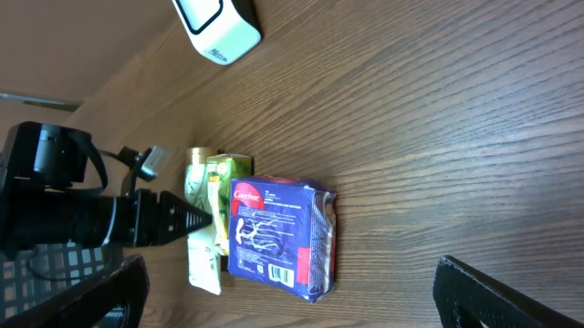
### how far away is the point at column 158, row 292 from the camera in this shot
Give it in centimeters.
55.9

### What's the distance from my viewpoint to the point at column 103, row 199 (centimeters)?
34.4

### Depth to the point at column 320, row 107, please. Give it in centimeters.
36.4

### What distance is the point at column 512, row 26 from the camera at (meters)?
0.252

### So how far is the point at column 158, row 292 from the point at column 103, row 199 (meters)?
0.299

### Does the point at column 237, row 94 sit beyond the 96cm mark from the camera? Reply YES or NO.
NO

